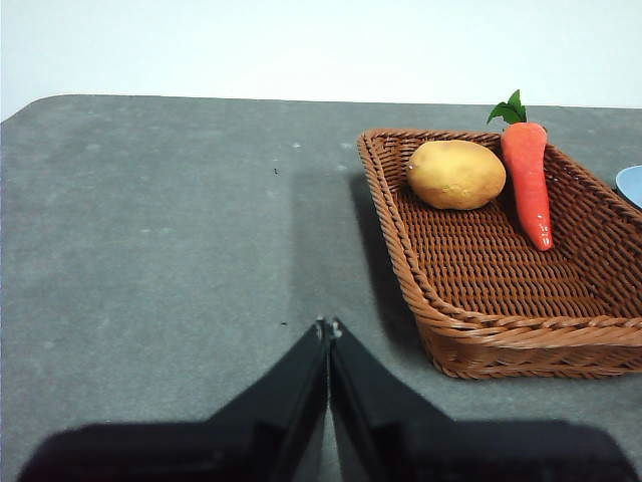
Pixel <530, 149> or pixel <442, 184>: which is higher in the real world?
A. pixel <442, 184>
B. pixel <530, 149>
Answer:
B
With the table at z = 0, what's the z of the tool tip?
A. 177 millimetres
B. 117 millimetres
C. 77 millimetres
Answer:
B
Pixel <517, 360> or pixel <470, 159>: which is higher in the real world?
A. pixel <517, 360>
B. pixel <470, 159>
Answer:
B
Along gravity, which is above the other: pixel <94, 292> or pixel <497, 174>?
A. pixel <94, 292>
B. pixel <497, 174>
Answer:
B
